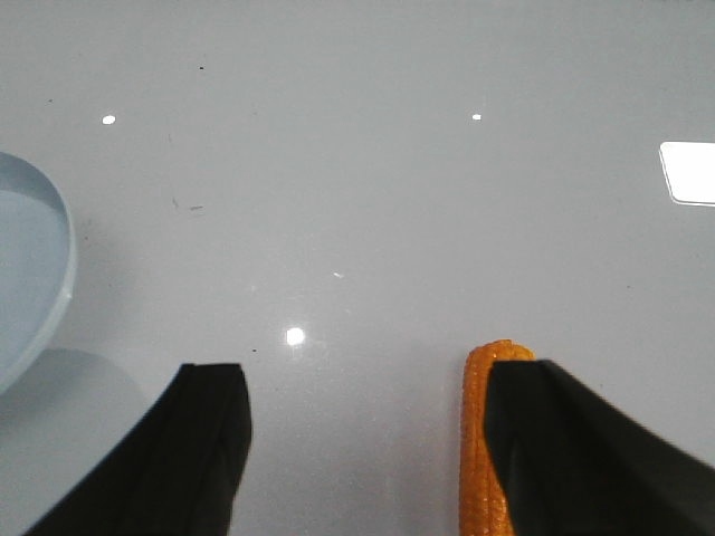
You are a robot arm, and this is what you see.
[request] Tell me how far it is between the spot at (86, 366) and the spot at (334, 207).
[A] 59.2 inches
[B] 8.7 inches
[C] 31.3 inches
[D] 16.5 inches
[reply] B
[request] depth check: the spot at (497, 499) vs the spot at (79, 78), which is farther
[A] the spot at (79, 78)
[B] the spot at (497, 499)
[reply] A
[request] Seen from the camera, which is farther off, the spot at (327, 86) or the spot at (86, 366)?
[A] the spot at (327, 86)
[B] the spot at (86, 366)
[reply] A
